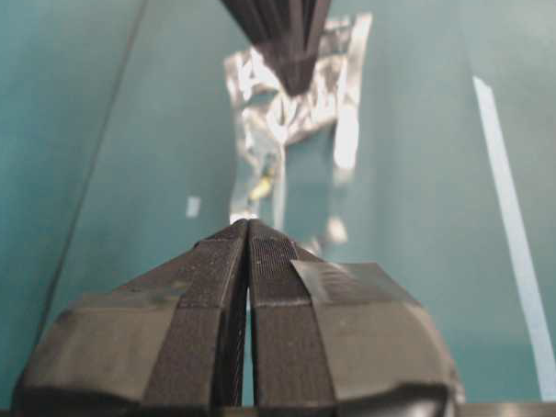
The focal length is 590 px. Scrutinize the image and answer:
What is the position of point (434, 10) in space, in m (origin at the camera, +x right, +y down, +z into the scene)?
(0.173, -0.220, 0.652)

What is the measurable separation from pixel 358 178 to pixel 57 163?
24.9 cm

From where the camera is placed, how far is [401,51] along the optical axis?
0.60 meters

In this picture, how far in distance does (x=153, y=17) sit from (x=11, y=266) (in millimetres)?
310

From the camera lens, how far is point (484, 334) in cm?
41.5

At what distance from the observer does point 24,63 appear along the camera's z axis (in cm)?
54.1

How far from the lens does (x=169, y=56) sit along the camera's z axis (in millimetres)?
566

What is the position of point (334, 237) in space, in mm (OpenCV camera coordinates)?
(43, 22, 454)

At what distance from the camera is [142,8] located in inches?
23.94

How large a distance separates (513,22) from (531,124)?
16.4cm

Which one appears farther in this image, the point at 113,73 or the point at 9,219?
the point at 113,73

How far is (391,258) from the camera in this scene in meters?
0.45

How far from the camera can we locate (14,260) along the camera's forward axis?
41.4 cm

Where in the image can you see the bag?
[292,102]

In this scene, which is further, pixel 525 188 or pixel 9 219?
pixel 525 188

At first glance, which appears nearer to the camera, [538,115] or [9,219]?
[9,219]

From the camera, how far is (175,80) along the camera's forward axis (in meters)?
0.55

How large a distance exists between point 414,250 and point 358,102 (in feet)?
0.54
